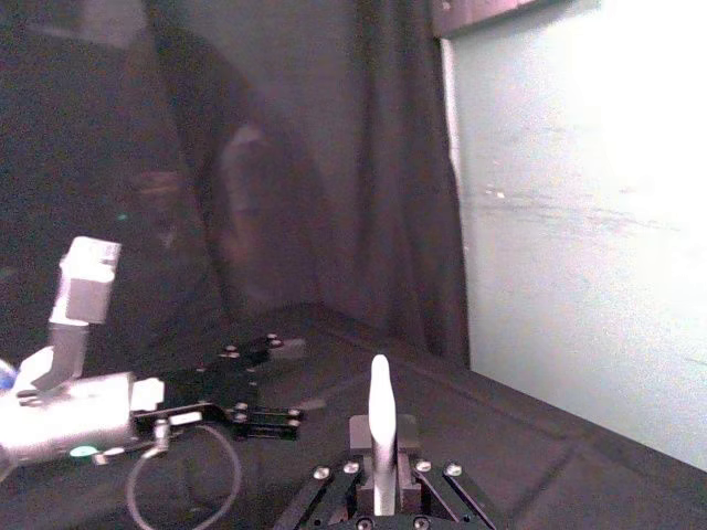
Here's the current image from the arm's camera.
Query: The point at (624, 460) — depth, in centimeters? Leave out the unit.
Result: 39.1
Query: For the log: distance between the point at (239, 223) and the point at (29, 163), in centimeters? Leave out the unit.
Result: 30.0
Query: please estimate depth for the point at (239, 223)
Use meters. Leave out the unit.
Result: 0.742
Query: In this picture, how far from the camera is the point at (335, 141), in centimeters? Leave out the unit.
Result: 76.6
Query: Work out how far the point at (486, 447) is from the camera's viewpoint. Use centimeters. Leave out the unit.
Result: 43.5
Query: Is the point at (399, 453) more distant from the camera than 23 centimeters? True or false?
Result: False
